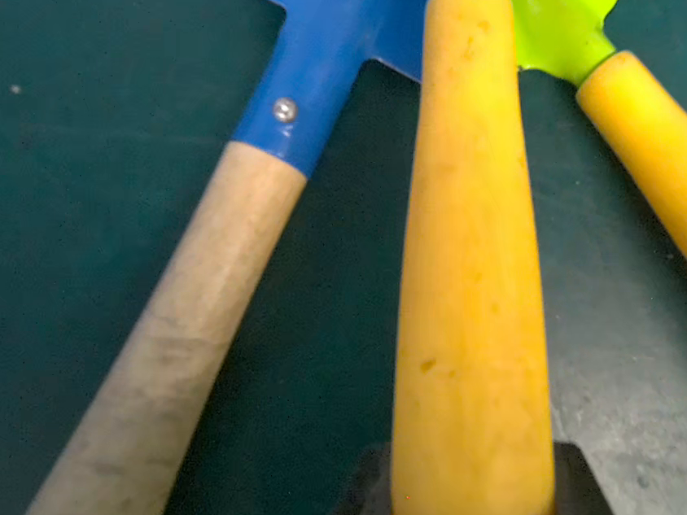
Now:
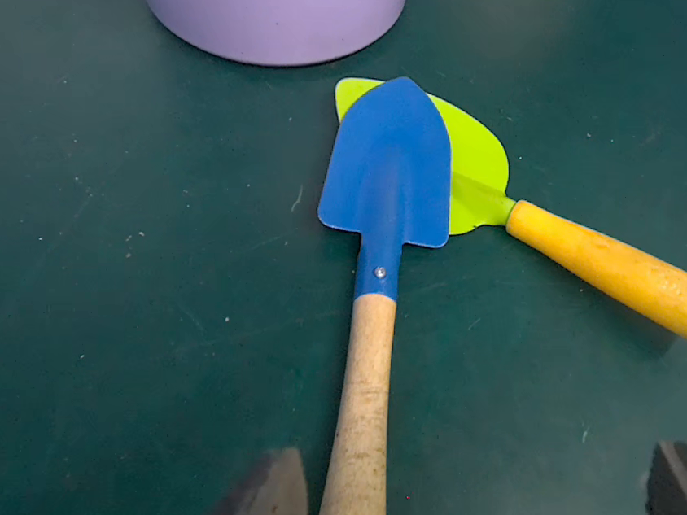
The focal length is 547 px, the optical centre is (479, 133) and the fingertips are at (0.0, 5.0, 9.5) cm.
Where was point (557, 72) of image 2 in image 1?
out of view
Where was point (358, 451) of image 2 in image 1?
[104, 458]
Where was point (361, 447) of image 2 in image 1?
[113, 452]
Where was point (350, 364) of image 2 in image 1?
[167, 274]
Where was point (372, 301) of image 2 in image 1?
[249, 163]
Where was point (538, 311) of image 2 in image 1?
[579, 266]
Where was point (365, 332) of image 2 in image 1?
[211, 221]
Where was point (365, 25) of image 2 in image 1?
out of view
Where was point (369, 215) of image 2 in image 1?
out of view
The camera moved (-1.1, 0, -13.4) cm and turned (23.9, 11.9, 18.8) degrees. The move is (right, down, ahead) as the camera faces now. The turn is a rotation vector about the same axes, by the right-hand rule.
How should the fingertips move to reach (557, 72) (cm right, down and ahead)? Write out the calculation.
Match in image 1: out of view, so can't triangulate
Depth by eye ≈ 34.1 cm
Right of the camera ≈ 4.8 cm
Down from the camera ≈ -3.5 cm
Offset = (right, down, depth) − fingertips = (4.8, -3.5, 34.1) − (0.0, 5.0, 9.5) = (4.8, -8.5, 24.6) cm
Between the fingers? no
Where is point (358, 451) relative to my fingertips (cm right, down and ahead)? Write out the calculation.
Match in image 1: (104, 458)
Lens distortion: small
Without the rotation = (104, 458) rotated by (-23.9, -11.9, -18.8) degrees = (-130, 1366)
Parallax in y = 1366 − 451 = 915 px
Pixels from centre = 1366 − 133 = 1233 px
Depth = (focal length × move down − pixels from centre × move ahead) ÷ parallax = (547 × 0 − 1233 × (-13.4)) ÷ 915 = (0 − (-16522.2)) ÷ 915 = 16522.2 ÷ 915 = 18.1 cm
Right of the camera ≈ -4.0 cm
Down from the camera ≈ 9.9 cm
Offset = (right, down, depth) − fingertips = (-4.0, 9.9, 18.1) − (0.0, 5.0, 9.5) = (-4.0, 4.9, 8.6) cm
Between the fingers? no
